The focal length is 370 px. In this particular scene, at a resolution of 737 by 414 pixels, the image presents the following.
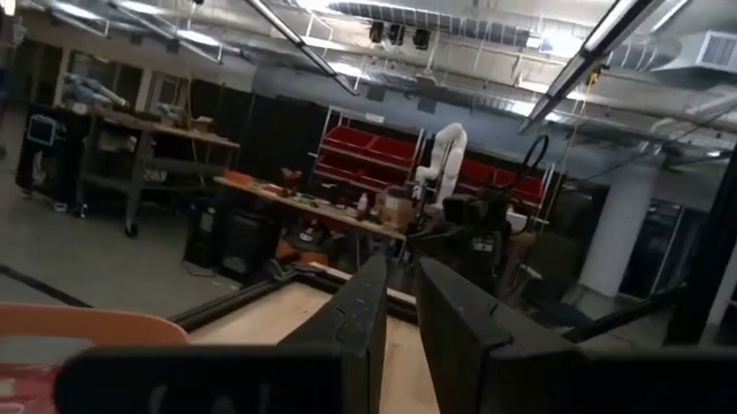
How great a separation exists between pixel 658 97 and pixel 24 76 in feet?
20.93

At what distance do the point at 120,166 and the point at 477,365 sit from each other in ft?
13.37

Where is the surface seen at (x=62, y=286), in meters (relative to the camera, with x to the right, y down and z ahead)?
(-1.788, 0.443, 2.136)

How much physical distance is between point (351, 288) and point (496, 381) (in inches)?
1.42

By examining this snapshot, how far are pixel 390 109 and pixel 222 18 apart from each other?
6.661ft

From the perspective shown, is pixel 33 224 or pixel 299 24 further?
pixel 299 24

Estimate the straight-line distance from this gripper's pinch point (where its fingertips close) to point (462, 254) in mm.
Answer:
514

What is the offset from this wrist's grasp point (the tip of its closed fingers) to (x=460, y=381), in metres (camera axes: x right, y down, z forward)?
(0.007, 0.013, -0.039)

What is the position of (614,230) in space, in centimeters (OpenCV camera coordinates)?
(251.1, 20.6, 382.1)

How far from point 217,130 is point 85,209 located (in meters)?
1.39

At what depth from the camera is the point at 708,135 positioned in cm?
336.9

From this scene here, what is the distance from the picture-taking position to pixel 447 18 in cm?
294.5

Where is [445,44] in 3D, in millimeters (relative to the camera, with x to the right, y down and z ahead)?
(707, -1598, 3561)

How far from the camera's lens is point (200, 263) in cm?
300.2

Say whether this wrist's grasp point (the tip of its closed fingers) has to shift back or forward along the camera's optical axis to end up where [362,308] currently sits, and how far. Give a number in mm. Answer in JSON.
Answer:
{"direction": "back", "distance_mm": 38}

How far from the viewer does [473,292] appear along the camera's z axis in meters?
0.08

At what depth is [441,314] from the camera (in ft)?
0.26

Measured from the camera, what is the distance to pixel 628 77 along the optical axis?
3.23 metres

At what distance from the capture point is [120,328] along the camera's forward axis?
0.28 meters

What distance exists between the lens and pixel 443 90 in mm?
4128

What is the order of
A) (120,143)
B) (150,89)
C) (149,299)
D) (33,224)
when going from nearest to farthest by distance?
1. (149,299)
2. (33,224)
3. (120,143)
4. (150,89)

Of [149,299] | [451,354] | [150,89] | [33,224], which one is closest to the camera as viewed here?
[451,354]

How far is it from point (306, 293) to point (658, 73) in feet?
10.98

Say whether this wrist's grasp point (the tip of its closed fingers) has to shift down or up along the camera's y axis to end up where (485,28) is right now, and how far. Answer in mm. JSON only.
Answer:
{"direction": "up", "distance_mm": 1471}

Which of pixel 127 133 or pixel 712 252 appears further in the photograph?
pixel 127 133

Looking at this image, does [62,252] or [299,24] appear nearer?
[62,252]

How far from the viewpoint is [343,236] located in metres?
3.05
